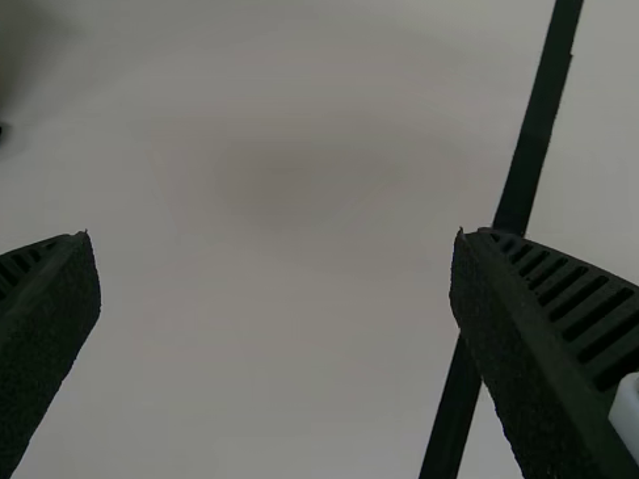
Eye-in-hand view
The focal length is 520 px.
Input: What distance is point x=364, y=139 from the camera at?
1) 64.2 cm
2) 31.6 cm
Output: 2
Input: What distance is point x=320, y=206 from the camera at?
1) 14.0 cm
2) 6.5 cm
3) 3.0 cm
4) 30.4 cm
Output: 4
Input: quick q: point x=268, y=179 under 50 cm from the cam?
1) No
2) Yes
Output: 2
Input: Let me know the depth of point x=173, y=92.
1) 32.7 cm
2) 17.9 cm
Output: 1
Input: Find the distance between point x=108, y=108 and the camera.
1) 11.8 cm
2) 32.5 cm
3) 7.1 cm
4) 19.6 cm
Output: 2
Input: Can you tell how far point x=272, y=202 is from the camera?
1) 6.4 cm
2) 13.9 cm
3) 30.5 cm
4) 2.9 cm
Output: 3
Input: i need the depth for point x=462, y=121
1) 62.0 cm
2) 31.9 cm
Output: 2
